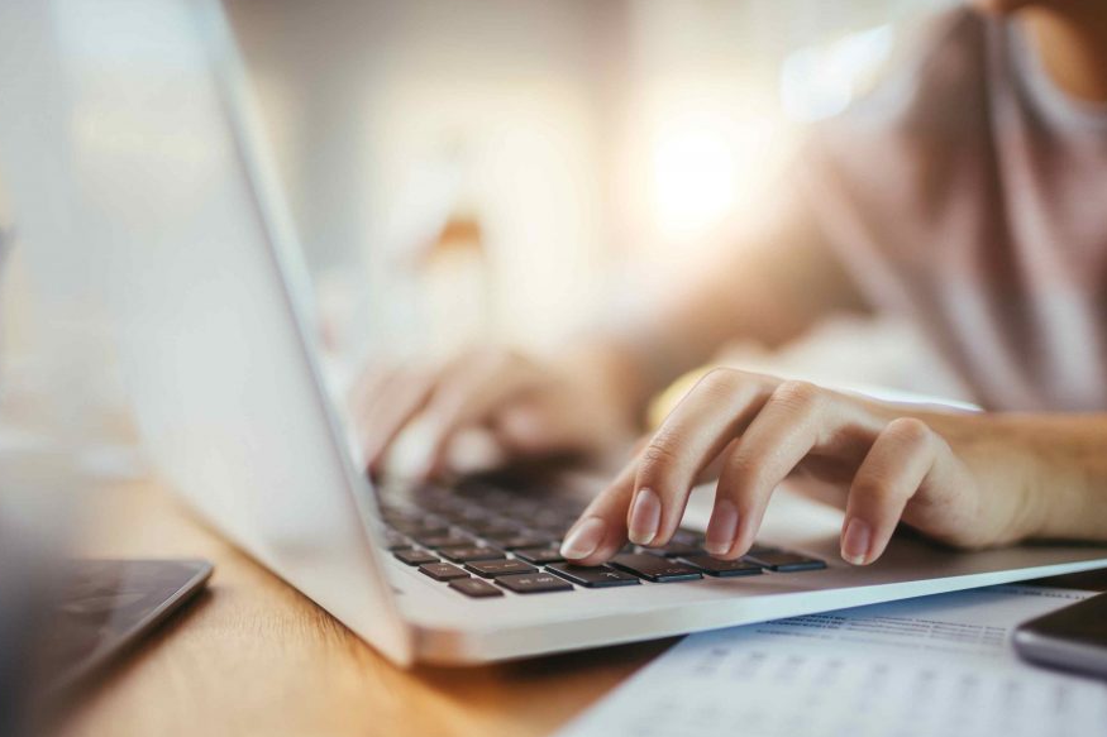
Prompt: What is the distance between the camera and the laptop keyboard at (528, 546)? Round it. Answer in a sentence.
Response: Relative to the camera, the laptop keyboard at (528, 546) sits at a depth of 34 cm.

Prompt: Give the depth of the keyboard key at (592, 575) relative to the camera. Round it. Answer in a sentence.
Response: The range from the camera to the keyboard key at (592, 575) is 30 cm.

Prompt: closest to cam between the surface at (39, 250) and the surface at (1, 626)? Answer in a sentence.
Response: Between the surface at (1, 626) and the surface at (39, 250), the nearer to the camera turns out to be the surface at (1, 626).

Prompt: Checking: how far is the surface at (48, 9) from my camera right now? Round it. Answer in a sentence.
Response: Seen from the camera, the surface at (48, 9) lies at a depth of 28 cm.

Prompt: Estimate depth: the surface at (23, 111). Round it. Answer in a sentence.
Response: The distance from the camera to the surface at (23, 111) is 30 cm.

